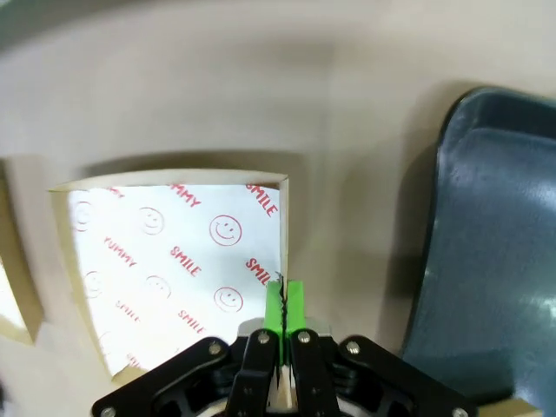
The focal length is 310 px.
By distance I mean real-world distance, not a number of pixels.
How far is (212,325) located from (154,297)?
3.9cm

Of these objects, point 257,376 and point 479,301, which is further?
point 479,301

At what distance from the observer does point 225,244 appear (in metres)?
0.160

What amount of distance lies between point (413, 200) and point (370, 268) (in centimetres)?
4.5

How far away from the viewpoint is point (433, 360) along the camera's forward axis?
181 mm

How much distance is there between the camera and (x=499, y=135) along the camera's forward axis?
13.5cm

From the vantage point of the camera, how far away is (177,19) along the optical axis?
0.450 feet

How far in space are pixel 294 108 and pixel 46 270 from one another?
21.4 cm

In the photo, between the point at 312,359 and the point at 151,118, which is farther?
the point at 151,118

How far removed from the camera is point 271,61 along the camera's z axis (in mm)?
141

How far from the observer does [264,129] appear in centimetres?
15.2

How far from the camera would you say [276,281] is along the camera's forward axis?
0.533 feet

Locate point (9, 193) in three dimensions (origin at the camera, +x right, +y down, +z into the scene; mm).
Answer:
(-204, -17, 175)

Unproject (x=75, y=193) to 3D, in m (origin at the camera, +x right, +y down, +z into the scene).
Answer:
(-0.122, -0.013, 0.161)

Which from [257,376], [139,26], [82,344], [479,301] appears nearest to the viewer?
[257,376]

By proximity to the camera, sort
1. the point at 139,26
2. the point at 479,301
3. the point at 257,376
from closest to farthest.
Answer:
the point at 257,376, the point at 139,26, the point at 479,301

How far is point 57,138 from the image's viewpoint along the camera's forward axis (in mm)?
161

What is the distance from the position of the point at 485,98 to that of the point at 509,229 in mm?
84

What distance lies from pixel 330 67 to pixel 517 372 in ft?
0.889

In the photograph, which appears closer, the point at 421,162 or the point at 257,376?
the point at 257,376

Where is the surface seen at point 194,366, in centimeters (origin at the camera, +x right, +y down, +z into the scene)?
(-2.7, 4.8, 9.1)

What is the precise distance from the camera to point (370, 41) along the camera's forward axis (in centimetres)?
13.4

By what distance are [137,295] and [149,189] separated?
0.070 meters
